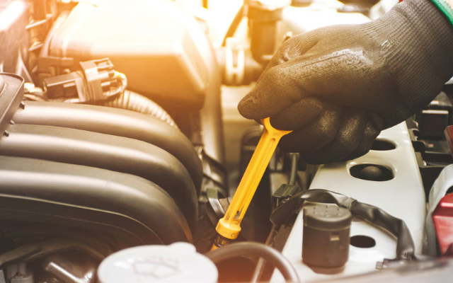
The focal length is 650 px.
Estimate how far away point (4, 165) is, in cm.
46.6
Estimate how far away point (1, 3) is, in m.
0.634
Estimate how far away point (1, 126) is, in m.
0.490
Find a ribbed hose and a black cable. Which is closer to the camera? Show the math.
Ribbed hose: pixel (137, 105), depth ≈ 66.6 cm
Black cable: pixel (357, 210), depth ≈ 47.8 cm
Compare the depths: 47.8 < 66.6
Closer: black cable
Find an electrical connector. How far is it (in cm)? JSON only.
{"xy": [87, 83], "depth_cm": 63.3}
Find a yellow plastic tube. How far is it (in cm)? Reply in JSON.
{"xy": [250, 181], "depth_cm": 53.1}
